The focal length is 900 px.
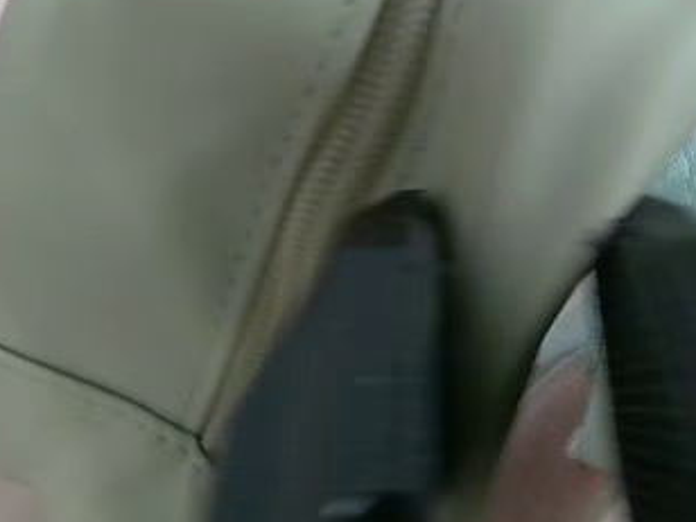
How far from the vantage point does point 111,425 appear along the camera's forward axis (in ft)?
0.435

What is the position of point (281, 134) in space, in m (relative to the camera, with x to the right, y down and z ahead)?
(-0.008, -0.015, 0.105)

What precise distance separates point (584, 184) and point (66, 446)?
0.093 metres

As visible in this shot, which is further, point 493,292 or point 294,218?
point 294,218

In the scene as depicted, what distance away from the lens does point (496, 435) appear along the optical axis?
0.082m

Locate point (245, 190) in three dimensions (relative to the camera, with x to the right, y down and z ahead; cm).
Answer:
(-1.2, -0.9, 11.0)

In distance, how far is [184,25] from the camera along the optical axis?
10.7cm

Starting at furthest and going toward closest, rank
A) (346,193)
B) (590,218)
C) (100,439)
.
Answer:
(100,439), (346,193), (590,218)

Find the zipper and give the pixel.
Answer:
(380, 55)

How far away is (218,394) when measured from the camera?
121 millimetres

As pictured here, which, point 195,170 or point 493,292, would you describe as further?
point 195,170

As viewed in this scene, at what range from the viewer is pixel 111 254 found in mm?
121

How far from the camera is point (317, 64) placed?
0.100m

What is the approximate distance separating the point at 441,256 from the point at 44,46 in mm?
65

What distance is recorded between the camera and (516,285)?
0.267ft

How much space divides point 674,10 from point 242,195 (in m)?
0.055

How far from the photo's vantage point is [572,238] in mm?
80

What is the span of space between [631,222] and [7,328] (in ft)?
0.309
